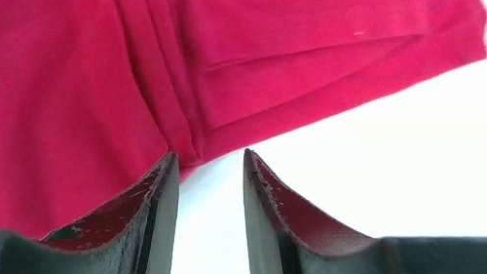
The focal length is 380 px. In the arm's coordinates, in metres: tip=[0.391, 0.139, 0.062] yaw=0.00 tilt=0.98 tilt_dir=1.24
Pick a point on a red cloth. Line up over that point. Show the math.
Red cloth: pixel (107, 20)
Going straight down, the gripper lands at: (182, 154)
Gap right in the image ≈ -0.034 m
Gap up in the image ≈ 0.059 m
Image right, in the arm's axes = (cos(yaw), sin(yaw)) = (cos(0.00), sin(0.00)) = (1.000, 0.000)
Image up, in the arm's axes = (-sin(yaw), cos(yaw)) = (0.000, 1.000)
Move = gap right * image right + gap up * image up = -0.034 * (1.000, 0.000) + 0.059 * (0.000, 1.000) = (-0.034, 0.059) m
Target = tip + move = (0.391, 0.139) + (-0.034, 0.059) = (0.357, 0.198) m
Distance to move = sqrt((-0.034)^2 + 0.059^2) = 0.068 m
Lined up already (within 0.02 m)? 0.068 >= 0.02, so no
